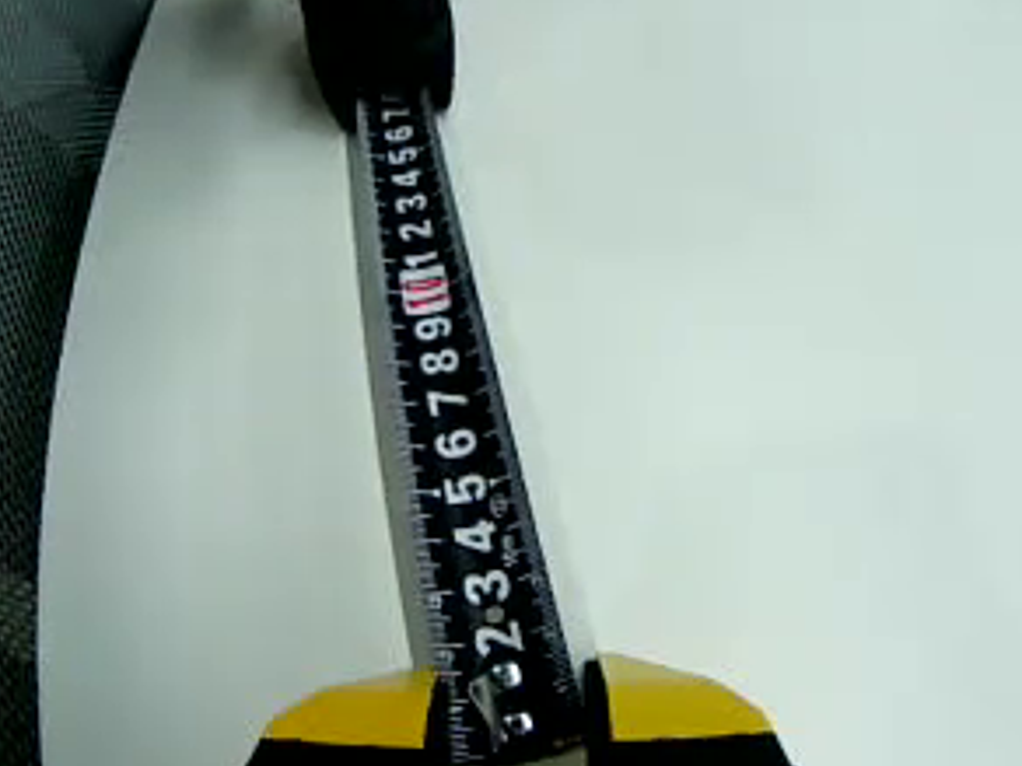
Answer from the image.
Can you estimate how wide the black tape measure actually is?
approx. 2.4 cm
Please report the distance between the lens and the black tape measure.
approx. 13.9 cm
